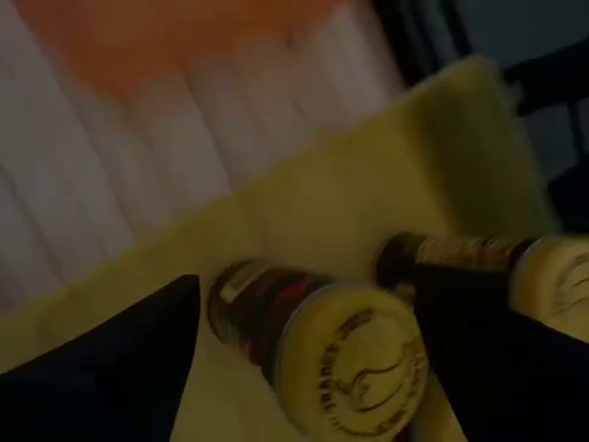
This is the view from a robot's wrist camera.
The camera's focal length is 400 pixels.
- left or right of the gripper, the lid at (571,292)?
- Right.
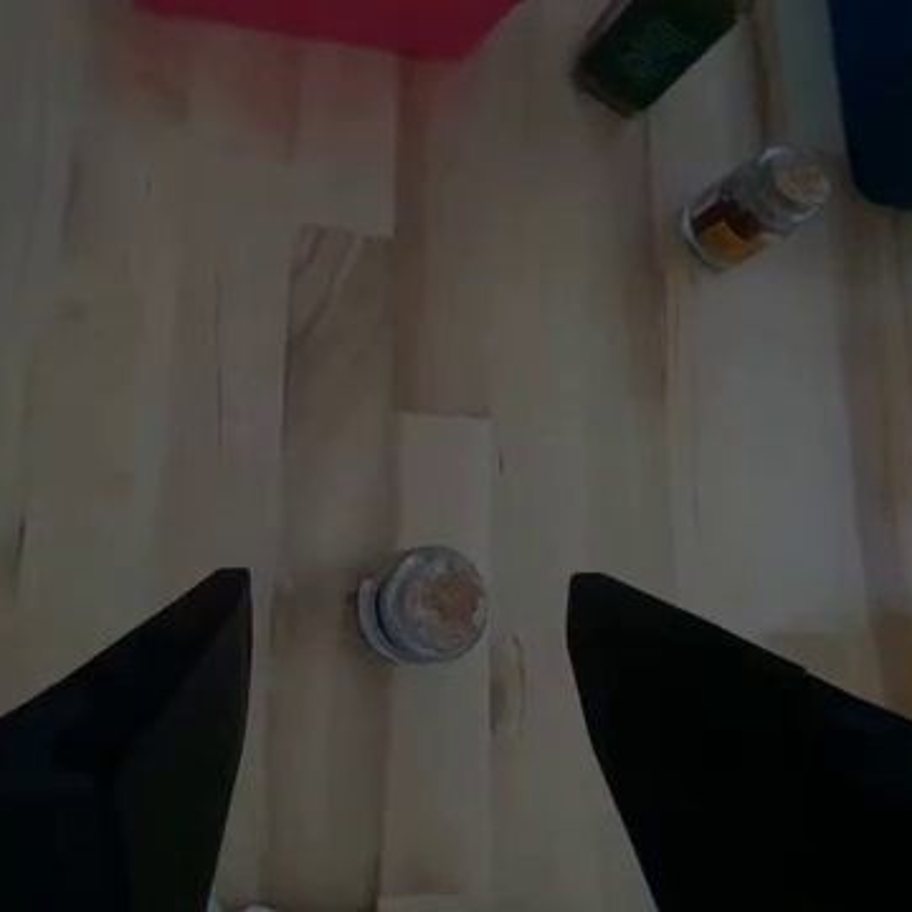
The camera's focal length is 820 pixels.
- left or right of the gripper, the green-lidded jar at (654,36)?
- Right.
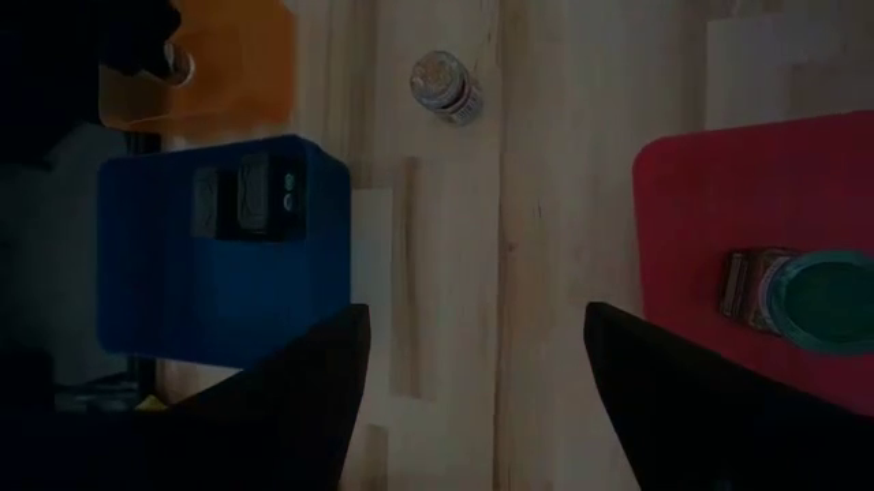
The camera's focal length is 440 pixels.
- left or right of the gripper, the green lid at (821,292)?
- Right.
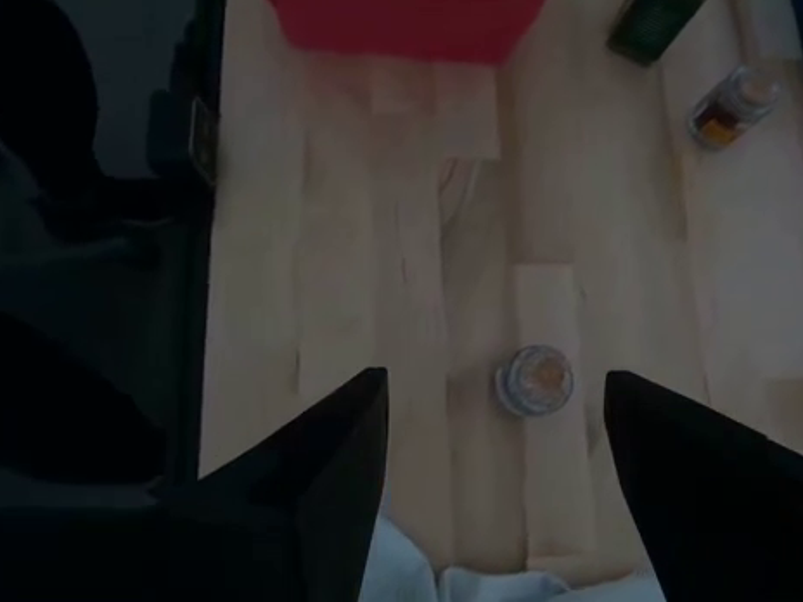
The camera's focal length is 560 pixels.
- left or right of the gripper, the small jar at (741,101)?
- Right.
